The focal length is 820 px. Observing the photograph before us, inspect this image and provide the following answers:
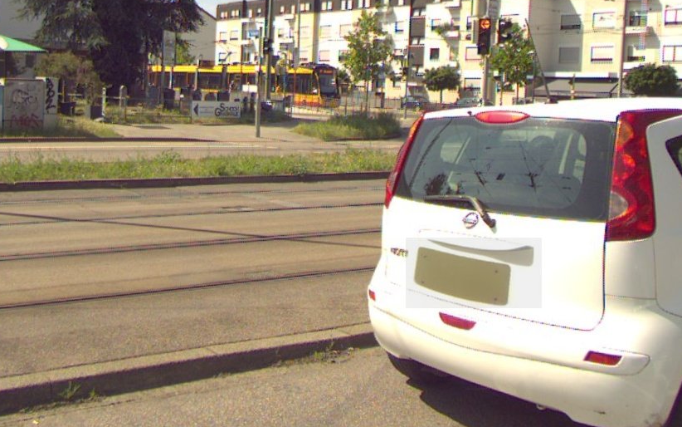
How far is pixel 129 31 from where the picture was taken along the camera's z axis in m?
36.7

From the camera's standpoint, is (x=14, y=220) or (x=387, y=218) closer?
(x=387, y=218)

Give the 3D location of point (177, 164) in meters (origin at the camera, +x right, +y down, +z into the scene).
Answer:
(-2.50, -0.70, 12.29)

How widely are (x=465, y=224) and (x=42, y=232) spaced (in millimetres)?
5084

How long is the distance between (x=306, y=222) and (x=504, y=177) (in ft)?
16.4

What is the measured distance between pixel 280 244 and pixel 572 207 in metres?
4.58

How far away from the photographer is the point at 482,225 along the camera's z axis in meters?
3.79

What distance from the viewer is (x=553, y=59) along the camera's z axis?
253ft

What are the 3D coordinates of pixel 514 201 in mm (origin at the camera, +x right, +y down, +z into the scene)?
(736, -60, 3818)

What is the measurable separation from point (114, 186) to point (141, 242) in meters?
3.74

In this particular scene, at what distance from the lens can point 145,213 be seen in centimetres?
896

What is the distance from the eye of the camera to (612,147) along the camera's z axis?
361 cm

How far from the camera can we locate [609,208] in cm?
352

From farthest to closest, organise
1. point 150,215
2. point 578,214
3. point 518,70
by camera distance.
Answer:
point 518,70 > point 150,215 > point 578,214

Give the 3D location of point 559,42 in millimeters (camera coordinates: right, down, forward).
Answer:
(18999, -14731, 76508)

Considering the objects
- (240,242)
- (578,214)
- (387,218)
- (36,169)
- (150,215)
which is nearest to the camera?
(578,214)

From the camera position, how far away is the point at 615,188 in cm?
355

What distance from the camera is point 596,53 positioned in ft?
242

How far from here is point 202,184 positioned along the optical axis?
11.9m

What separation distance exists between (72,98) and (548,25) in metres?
54.2

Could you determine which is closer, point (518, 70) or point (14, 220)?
point (14, 220)

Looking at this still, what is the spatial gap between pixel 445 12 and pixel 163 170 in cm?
7244

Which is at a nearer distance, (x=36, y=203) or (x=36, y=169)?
(x=36, y=203)
